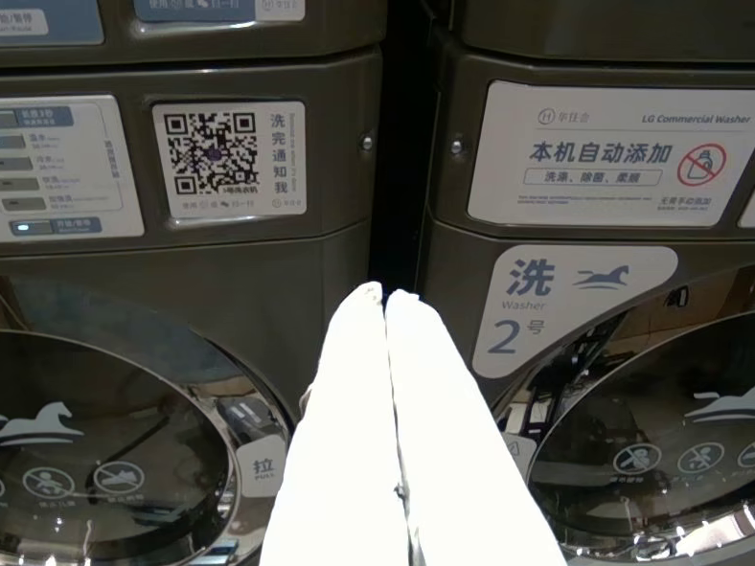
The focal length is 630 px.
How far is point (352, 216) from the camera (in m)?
0.506
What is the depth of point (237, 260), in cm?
50.2
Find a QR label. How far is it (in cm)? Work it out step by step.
Position in the image: (230, 142)
Opposite edges: (162, 161), (305, 157)
Span in the image = √((305 - 162)² + (161 - 157)²) = 143 px
True span ≈ 10.0 cm
Distance from the camera = focal length · true span / span in the image = 630 · 10.0 / 143 = 44.1 cm
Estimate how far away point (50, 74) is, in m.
0.387
